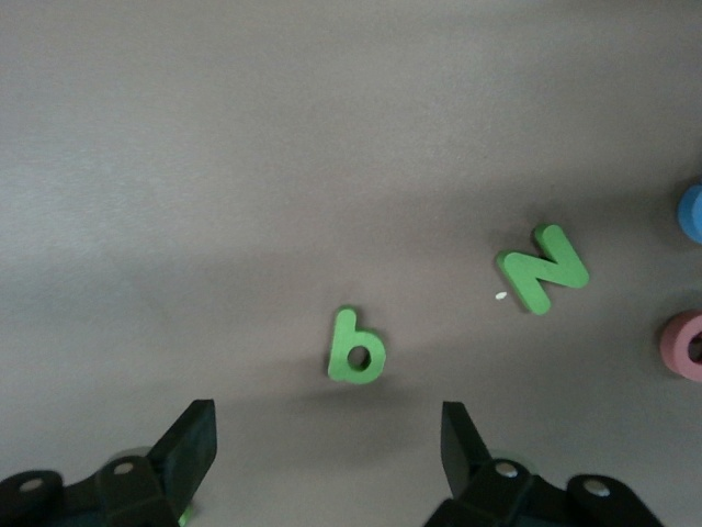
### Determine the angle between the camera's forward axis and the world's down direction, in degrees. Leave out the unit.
8

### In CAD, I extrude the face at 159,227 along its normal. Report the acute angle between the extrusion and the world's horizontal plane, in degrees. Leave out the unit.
90

